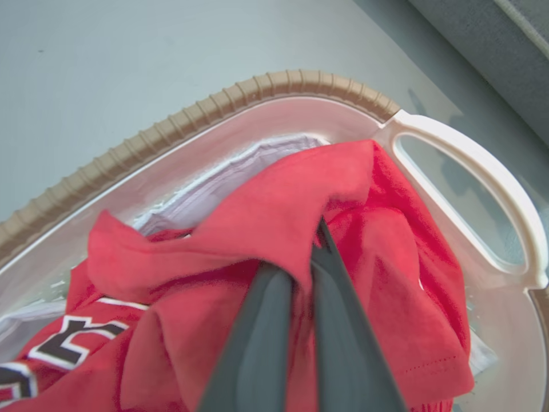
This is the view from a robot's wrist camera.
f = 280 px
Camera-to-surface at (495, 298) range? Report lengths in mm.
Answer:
148
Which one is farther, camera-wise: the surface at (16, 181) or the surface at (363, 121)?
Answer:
surface at (16, 181)
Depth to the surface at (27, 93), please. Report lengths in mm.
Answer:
260
